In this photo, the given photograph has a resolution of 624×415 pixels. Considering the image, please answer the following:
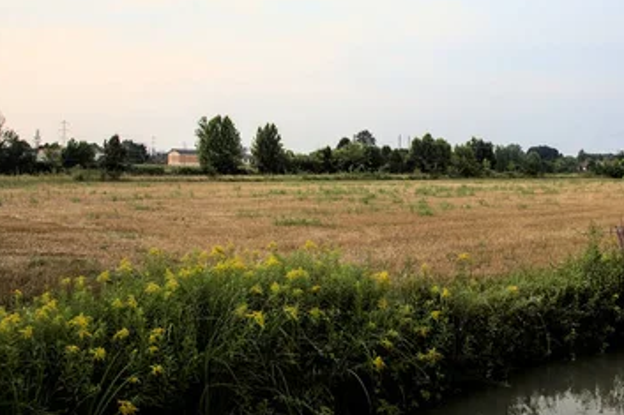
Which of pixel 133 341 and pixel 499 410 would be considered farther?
pixel 499 410

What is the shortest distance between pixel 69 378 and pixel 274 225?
46.0 feet

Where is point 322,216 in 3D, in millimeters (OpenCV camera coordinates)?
(414, 286, 21756)

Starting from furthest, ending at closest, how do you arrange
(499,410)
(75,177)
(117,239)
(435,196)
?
(75,177) > (435,196) > (117,239) > (499,410)

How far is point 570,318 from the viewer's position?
301 inches

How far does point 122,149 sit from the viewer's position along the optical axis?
67.3 metres

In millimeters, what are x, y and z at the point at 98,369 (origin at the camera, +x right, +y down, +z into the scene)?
(-1570, 1205, 5051)

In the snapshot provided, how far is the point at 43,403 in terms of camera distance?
4.81 metres

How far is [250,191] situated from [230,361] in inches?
1308

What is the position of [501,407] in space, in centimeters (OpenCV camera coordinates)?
(194, 204, 635)

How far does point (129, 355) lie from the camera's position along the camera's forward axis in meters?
5.01

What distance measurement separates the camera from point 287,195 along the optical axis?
3474 cm

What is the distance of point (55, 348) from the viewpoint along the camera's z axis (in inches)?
202

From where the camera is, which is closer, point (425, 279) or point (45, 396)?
point (45, 396)

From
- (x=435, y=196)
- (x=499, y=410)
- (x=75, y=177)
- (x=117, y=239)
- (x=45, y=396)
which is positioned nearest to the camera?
(x=45, y=396)

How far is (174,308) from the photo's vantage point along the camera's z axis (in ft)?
18.4

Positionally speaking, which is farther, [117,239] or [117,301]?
[117,239]

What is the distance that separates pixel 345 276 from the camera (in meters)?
6.67

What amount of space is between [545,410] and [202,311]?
3547 millimetres

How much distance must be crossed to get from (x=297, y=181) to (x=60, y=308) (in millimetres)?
52366

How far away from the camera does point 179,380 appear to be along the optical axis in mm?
5084

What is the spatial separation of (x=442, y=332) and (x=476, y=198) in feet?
89.0
